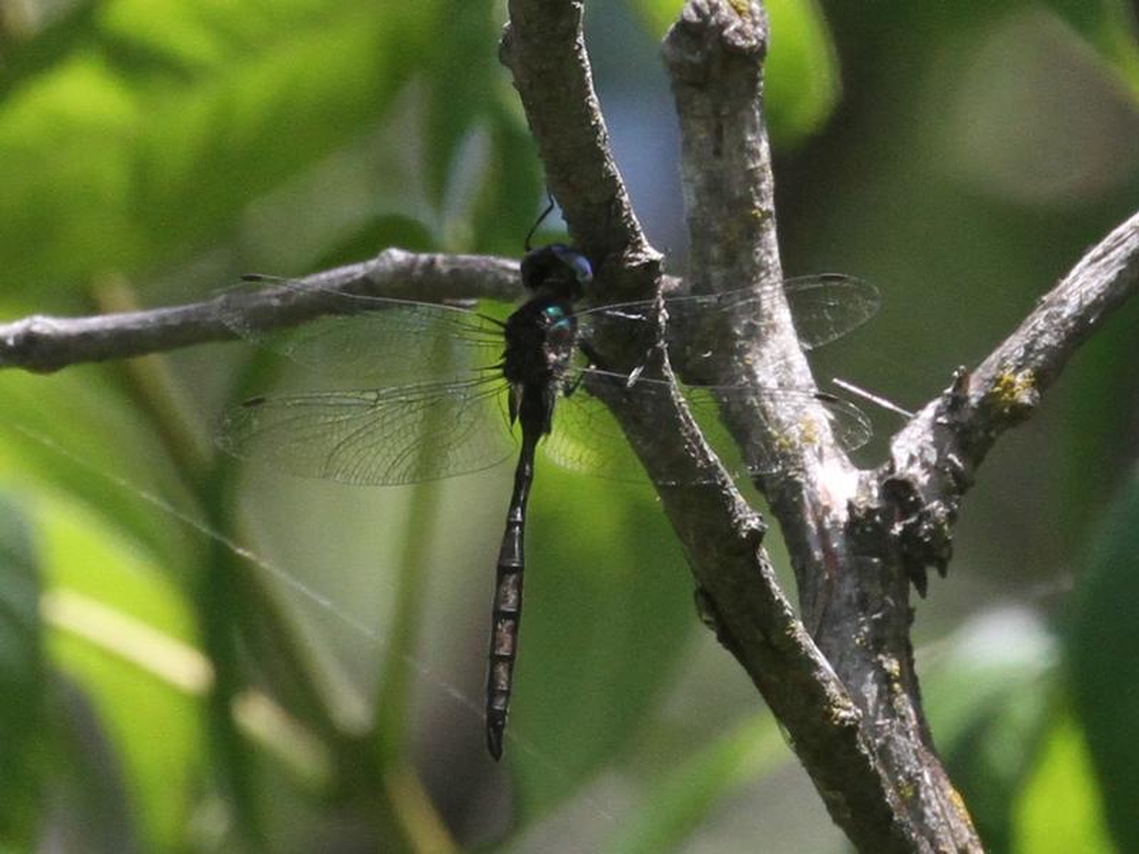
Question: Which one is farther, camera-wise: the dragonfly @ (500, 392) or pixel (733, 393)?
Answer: dragonfly @ (500, 392)

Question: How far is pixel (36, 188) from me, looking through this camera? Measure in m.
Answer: 0.251

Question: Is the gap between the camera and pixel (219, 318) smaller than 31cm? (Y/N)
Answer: Y

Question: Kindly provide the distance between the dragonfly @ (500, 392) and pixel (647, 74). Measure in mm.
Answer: 44

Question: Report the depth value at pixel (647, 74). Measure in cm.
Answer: 28.2

